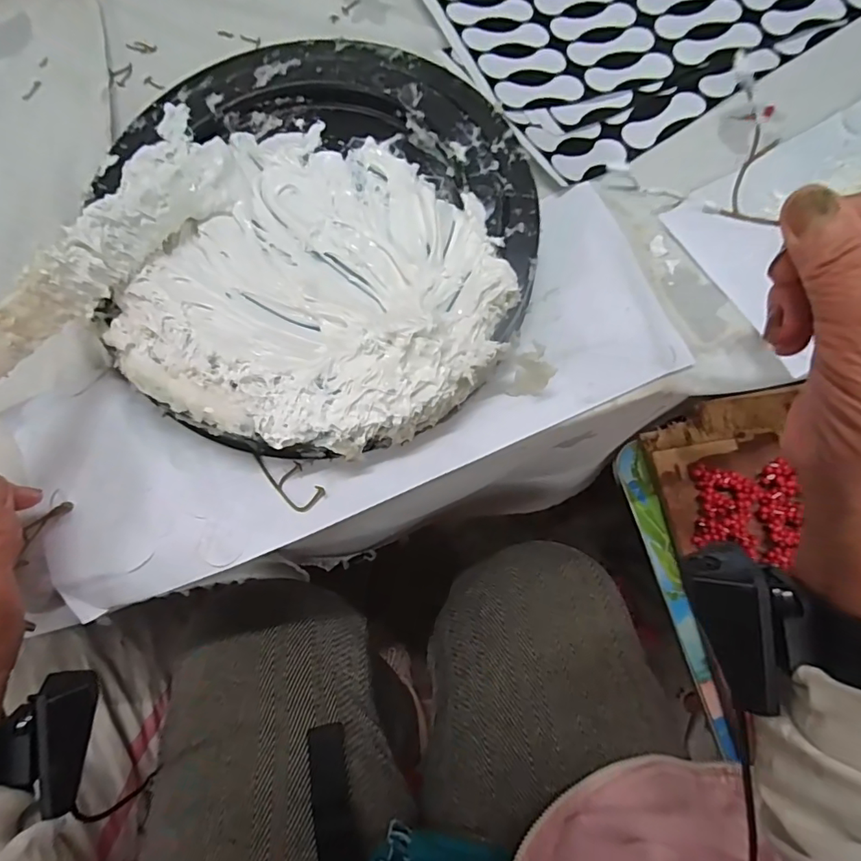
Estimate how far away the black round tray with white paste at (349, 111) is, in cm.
32.2
